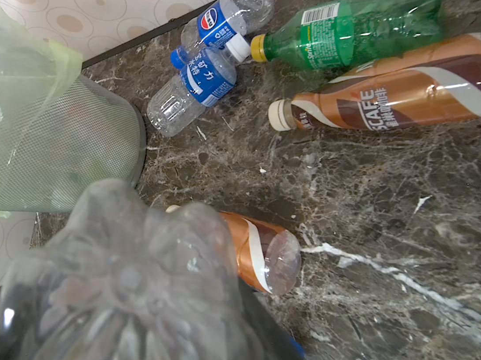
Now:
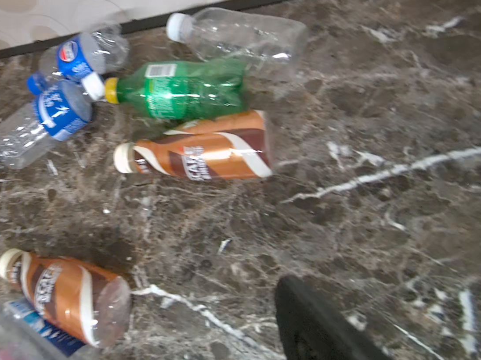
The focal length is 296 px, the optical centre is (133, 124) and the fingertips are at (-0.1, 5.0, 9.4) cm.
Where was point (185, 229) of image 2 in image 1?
[363, 186]
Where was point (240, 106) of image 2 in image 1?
[439, 34]
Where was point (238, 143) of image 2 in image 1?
[443, 77]
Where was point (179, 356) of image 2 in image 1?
[366, 318]
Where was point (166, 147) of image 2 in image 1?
[334, 95]
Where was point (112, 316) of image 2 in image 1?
[282, 268]
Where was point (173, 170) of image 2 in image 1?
[345, 121]
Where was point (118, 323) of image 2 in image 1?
[289, 276]
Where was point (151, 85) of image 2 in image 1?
[309, 32]
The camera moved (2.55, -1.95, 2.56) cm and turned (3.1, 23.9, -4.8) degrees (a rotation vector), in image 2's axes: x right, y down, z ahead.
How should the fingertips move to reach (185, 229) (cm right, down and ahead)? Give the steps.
Match in image 1: (363, 186)
Lens distortion: small, but non-square pixels can throw off triangulation
Depth by eye: about 31.0 cm
Right of the camera: about 5.4 cm
Down from the camera: about 10.3 cm
From the fingertips = (right, down, depth) - fingertips = (5.4, 10.3, 31.0) - (-0.1, 5.0, 9.4) = (5.5, 5.3, 21.6) cm
Between the fingers? no
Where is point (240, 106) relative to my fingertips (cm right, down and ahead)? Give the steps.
Match in image 1: (439, 34)
Lens distortion: small, but non-square pixels can throw off triangulation
Depth by eye: about 29.5 cm
Right of the camera = (x - centre x) * depth / focal length = (240 - 133) * 29.5 / 296 = 10.7 cm
Down from the camera = (y - centre y) * depth / focal length = (106 - 124) * 29.5 / 296 = -1.8 cm
From the fingertips = (right, down, depth) - fingertips = (10.7, -1.8, 29.5) - (-0.1, 5.0, 9.4) = (10.8, -6.8, 20.1) cm
Between the fingers? no
